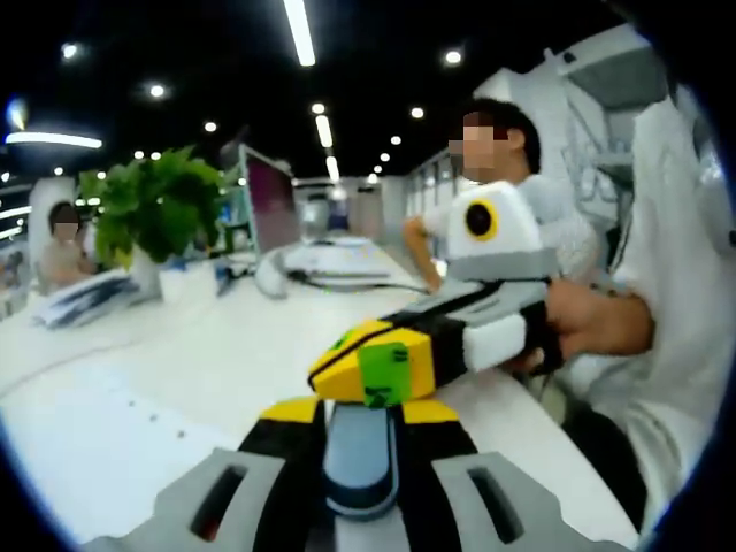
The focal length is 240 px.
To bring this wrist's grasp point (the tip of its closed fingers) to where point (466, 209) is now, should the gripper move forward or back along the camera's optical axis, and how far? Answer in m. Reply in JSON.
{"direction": "forward", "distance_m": 0.028}

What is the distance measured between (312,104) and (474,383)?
13.956 ft

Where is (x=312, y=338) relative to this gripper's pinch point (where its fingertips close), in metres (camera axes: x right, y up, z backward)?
(-0.047, 0.002, -0.092)

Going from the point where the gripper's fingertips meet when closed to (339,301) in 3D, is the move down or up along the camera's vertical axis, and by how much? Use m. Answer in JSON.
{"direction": "up", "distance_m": 0.029}

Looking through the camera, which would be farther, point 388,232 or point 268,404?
point 388,232

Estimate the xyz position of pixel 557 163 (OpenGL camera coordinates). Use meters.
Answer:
(1.660, 1.065, -1.457)

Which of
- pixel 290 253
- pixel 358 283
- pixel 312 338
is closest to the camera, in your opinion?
pixel 312 338

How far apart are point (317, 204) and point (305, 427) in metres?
6.600

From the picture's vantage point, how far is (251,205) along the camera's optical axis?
40.4 cm

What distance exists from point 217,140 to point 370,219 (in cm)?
427.1

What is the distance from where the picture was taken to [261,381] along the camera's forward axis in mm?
150

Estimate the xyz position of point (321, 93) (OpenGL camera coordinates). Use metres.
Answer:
(-0.679, 2.849, -2.774)

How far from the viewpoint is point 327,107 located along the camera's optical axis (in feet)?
10.512

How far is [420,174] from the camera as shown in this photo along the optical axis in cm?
540.0

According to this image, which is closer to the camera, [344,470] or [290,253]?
[344,470]

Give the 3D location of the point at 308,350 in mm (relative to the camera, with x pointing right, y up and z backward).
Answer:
(-49, -54, -196)

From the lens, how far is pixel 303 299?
12.84 inches

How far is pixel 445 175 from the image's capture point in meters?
4.529

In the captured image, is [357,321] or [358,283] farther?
[358,283]

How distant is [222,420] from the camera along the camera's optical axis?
0.351 feet

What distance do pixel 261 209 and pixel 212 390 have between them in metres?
0.405

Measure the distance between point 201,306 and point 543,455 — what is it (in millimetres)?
390

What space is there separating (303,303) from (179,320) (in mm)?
168

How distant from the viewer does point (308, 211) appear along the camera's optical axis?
616.9 cm

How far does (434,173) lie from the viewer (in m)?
4.865

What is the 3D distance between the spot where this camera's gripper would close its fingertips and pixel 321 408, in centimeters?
3.1

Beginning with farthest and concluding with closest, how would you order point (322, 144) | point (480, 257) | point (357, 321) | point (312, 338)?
point (322, 144) → point (357, 321) → point (312, 338) → point (480, 257)
